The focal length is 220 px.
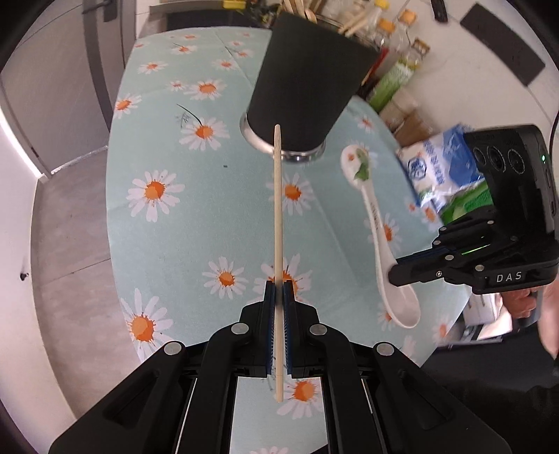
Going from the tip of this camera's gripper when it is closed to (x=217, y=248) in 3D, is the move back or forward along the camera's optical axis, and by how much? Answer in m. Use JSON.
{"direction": "forward", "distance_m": 0.061}

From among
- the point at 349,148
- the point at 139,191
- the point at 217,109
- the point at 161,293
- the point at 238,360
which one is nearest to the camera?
the point at 238,360

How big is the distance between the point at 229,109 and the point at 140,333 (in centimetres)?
28.8

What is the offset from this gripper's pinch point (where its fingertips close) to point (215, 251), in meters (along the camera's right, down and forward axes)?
(-0.059, -0.018, 0.059)

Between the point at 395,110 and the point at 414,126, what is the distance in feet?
0.170

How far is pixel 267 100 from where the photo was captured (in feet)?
0.635

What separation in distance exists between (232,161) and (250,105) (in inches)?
2.94

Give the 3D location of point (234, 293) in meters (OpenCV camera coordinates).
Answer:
(-0.041, 0.053, 0.181)

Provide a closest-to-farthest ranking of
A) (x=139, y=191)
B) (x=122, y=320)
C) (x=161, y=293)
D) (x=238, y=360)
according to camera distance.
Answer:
(x=238, y=360)
(x=161, y=293)
(x=139, y=191)
(x=122, y=320)

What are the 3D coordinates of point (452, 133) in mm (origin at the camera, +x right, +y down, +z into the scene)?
(303, -175, 258)

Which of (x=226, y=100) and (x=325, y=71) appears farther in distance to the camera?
(x=226, y=100)

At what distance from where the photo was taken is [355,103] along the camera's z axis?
0.367 metres

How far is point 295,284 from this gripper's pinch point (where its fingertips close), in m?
0.073

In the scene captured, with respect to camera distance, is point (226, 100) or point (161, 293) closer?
point (161, 293)

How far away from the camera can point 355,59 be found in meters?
0.130

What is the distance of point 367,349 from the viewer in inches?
2.85

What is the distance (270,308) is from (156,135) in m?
0.244

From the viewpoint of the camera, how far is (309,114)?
19.3 cm

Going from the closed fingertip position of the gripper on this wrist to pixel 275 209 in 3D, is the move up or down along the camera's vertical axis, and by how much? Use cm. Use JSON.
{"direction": "up", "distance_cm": 5.0}

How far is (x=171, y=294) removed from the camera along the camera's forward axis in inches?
6.47

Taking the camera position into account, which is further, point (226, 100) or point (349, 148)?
point (226, 100)

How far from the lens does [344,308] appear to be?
0.674 ft

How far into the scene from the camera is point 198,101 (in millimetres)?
252

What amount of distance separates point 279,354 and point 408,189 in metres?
0.323

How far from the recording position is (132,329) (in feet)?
0.463

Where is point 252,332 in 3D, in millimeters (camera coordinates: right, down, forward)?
(-11, 39, 78)

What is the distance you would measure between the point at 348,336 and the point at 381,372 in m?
0.156
